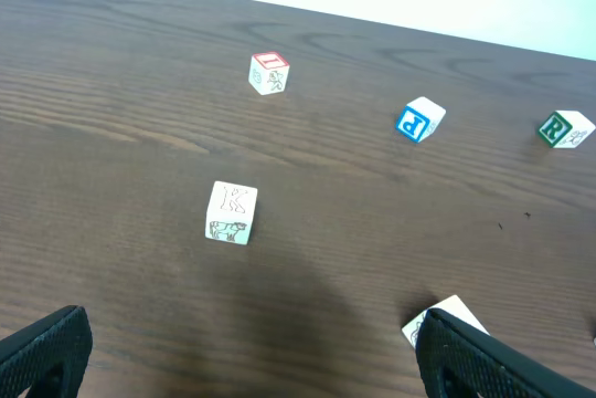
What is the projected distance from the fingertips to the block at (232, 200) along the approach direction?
About 14.5 cm.

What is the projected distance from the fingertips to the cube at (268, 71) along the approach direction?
About 30.6 cm.

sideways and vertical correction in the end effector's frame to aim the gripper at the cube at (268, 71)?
1.7 cm to the right / 3.0 cm up.

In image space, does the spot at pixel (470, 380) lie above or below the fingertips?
Below.

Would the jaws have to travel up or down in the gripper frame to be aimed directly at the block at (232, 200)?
Down.

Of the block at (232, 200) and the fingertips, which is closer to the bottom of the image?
The fingertips.

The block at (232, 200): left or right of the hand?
Left.

